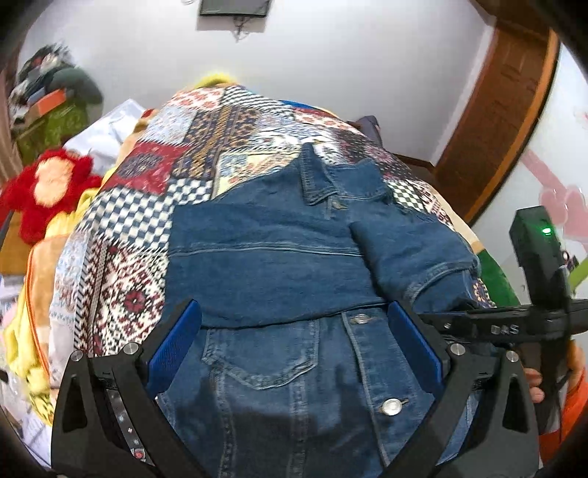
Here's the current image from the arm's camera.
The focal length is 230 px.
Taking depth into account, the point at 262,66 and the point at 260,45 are 151 millimeters apart.
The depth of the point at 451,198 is 1755 millimeters.
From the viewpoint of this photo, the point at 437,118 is 1623 millimeters away.
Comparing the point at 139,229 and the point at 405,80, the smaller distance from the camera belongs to the point at 139,229.
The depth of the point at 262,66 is 1128 millimeters.
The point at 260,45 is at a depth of 1009 millimeters.
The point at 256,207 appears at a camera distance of 332 millimeters.
